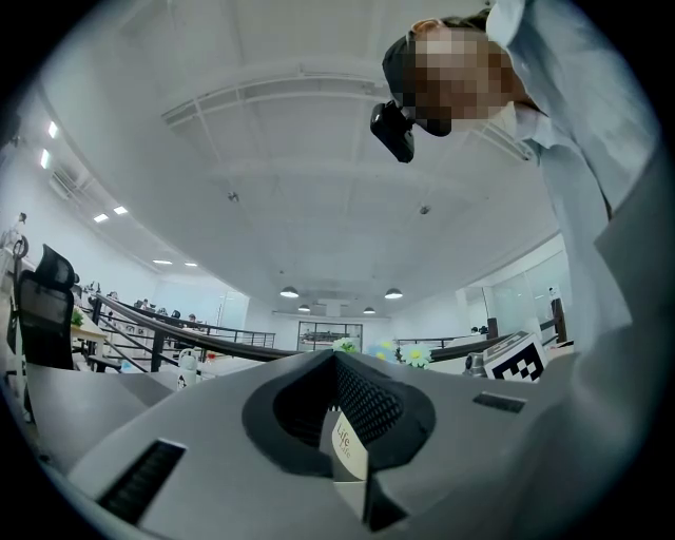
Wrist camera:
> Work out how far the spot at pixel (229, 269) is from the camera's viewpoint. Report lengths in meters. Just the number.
3.58
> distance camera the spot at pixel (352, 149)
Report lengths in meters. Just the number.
2.07
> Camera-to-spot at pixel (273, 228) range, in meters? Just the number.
3.82
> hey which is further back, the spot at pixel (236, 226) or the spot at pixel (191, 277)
spot at pixel (191, 277)
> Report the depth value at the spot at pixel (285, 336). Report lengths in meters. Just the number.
6.65
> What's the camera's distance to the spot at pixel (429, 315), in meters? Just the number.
4.94
